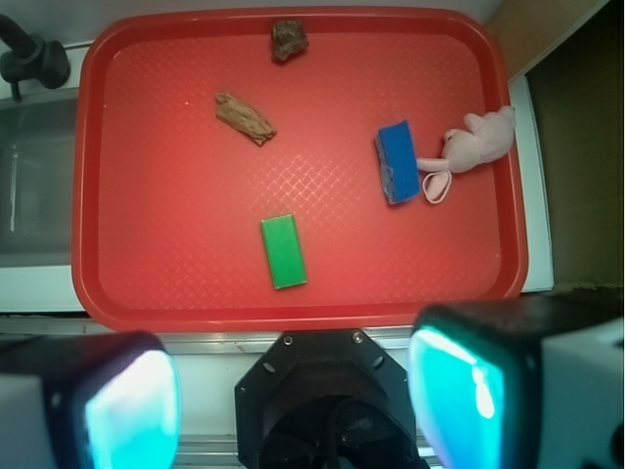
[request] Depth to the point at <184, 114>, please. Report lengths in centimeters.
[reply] About 30.0 centimeters.
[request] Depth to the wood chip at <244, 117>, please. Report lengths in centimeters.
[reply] About 29.8 centimeters.
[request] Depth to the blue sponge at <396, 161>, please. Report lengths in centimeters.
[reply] About 29.1 centimeters.
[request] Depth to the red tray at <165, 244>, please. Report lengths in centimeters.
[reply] About 29.1 centimeters.
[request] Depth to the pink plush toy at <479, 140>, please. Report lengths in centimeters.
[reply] About 28.5 centimeters.
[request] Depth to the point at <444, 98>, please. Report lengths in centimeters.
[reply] About 30.6 centimeters.
